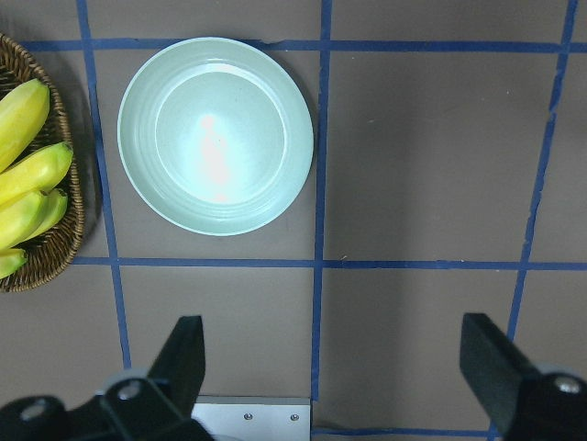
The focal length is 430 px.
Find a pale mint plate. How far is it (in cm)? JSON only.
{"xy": [216, 137], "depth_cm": 45.1}
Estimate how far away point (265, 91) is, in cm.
43.3
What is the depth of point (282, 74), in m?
0.415
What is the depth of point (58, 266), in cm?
46.5
